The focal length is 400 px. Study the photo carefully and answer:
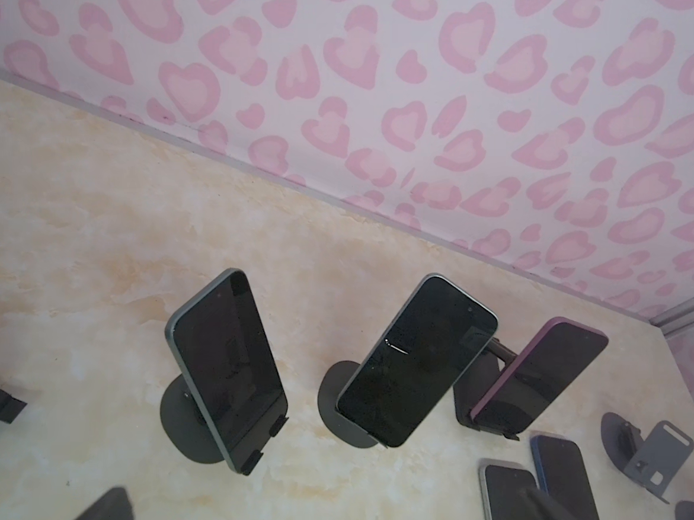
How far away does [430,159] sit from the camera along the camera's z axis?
560mm

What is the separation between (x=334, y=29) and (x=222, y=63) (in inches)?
5.31

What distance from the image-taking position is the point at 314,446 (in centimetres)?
37.1

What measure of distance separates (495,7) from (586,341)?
32.5 cm

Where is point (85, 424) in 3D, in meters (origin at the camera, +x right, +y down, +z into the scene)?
(-0.212, 0.125, 0.300)

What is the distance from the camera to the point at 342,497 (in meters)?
0.356

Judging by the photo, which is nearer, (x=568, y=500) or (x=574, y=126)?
(x=568, y=500)

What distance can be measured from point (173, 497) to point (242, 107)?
16.31 inches

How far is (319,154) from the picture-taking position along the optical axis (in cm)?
55.6

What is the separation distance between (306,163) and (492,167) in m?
0.257

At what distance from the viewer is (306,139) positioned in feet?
1.765

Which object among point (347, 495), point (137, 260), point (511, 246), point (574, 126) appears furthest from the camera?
point (511, 246)

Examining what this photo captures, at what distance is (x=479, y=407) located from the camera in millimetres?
434

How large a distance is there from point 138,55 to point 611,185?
2.083 ft

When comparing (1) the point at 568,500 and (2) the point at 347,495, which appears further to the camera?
(1) the point at 568,500

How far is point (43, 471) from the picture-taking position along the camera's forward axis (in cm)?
27.2

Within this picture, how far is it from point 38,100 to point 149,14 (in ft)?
0.536

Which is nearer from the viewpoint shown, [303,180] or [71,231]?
[71,231]

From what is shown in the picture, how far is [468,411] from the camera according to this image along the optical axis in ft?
1.490

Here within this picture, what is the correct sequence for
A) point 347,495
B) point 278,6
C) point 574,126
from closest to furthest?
1. point 347,495
2. point 278,6
3. point 574,126

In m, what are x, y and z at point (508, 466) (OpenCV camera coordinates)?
(0.178, 0.215, 0.441)

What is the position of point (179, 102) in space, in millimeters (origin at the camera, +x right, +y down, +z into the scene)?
(-214, -186, 503)

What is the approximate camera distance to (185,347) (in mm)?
242
